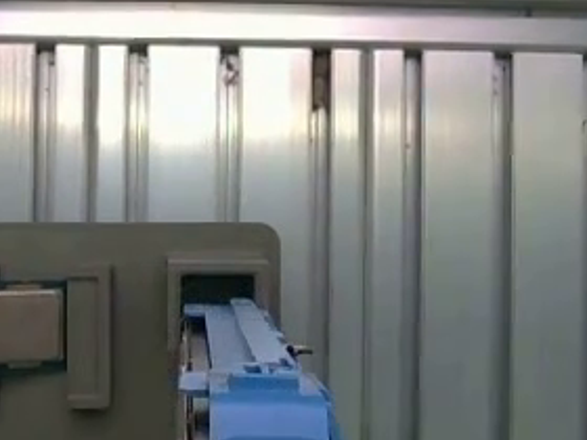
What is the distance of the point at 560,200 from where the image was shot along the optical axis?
0.382 metres

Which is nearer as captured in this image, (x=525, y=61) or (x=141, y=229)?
(x=141, y=229)

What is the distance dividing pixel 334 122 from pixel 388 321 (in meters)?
0.090

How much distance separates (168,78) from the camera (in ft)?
1.173

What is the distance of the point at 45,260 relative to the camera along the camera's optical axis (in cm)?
33.9

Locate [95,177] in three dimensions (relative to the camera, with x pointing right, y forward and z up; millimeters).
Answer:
(-86, 353, 19)

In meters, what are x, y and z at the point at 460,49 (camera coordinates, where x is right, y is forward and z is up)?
(0.072, 0.375, 0.075)

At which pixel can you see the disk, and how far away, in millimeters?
(244, 380), 138 millimeters

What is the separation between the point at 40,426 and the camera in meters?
0.340

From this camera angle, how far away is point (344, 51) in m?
0.368

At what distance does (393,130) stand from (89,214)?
0.451 feet

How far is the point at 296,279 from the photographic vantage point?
0.365 m

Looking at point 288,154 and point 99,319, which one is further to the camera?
point 288,154

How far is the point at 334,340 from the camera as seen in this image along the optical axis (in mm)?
367

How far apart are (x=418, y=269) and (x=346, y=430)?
0.252 feet

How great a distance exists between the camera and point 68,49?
0.351 metres

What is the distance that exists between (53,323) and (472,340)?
0.594ft
